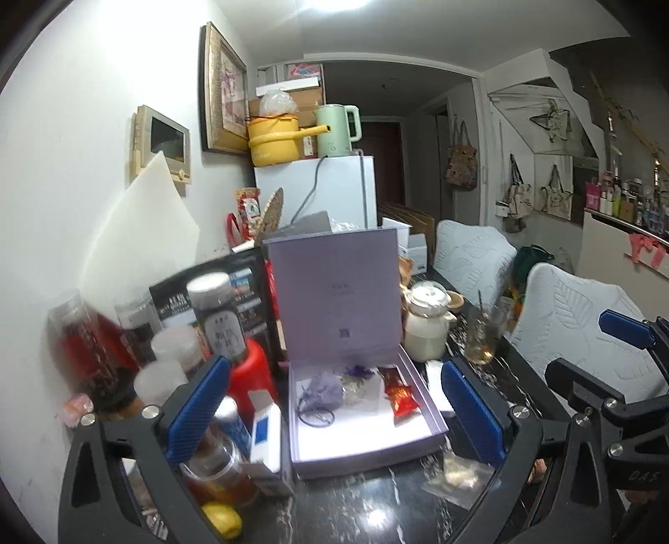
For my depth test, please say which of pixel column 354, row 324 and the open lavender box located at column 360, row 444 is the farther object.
pixel column 354, row 324
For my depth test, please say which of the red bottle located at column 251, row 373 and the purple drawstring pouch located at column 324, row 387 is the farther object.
the purple drawstring pouch
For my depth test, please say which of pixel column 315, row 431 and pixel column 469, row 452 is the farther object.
pixel column 315, row 431
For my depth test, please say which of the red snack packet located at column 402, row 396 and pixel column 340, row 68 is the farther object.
pixel column 340, row 68
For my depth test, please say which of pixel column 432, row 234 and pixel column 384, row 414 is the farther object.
pixel column 432, row 234
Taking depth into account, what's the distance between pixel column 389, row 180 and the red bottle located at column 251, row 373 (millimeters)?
3879 mm
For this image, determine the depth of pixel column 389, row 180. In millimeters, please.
3670 mm
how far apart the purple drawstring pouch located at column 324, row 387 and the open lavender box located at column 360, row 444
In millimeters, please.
113 mm
